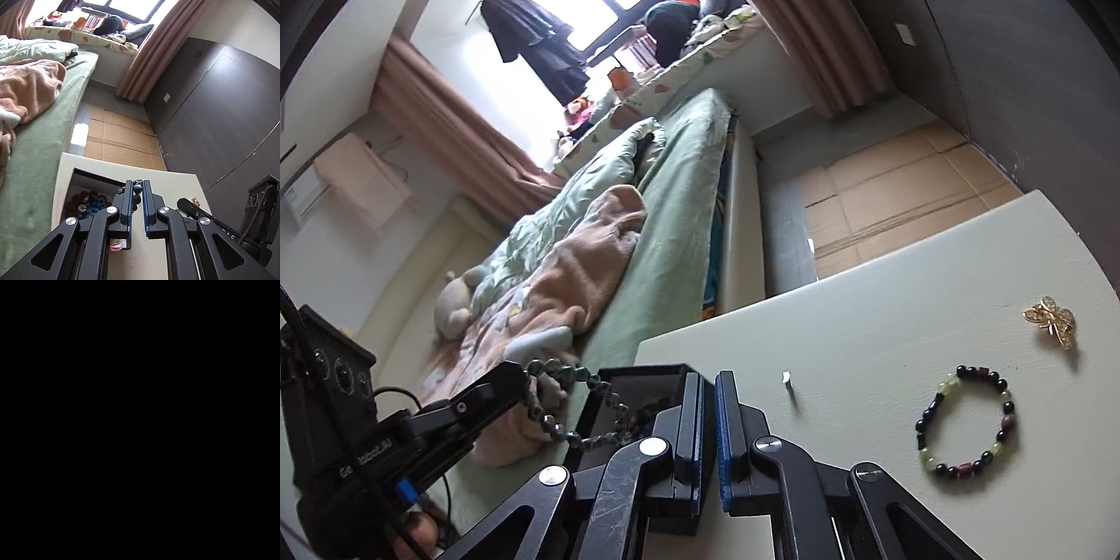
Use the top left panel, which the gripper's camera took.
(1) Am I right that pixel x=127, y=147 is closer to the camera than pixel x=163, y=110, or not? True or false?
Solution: True
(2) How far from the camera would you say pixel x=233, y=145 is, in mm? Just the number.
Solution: 638
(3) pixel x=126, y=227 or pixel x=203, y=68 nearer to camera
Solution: pixel x=126, y=227
